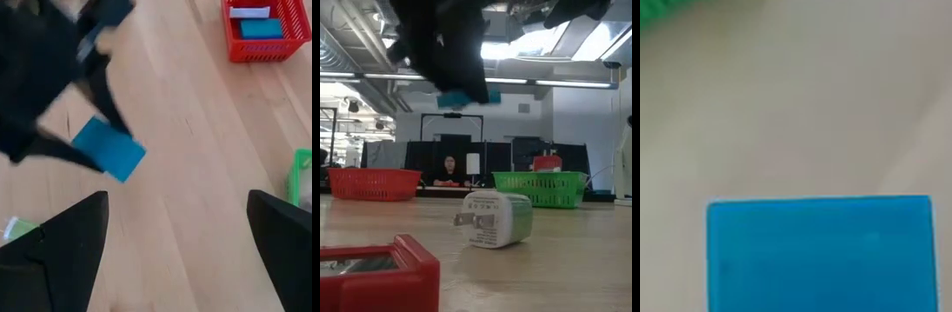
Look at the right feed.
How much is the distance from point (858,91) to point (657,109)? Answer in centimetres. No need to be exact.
They're about 9 centimetres apart.

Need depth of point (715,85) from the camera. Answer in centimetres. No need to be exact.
I'd say 28 centimetres.

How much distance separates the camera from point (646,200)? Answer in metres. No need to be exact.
That's 0.26 metres.

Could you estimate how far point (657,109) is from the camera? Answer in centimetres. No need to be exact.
Estimated at 28 centimetres.

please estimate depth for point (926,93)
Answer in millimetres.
Roughly 269 millimetres.

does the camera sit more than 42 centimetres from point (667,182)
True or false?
False

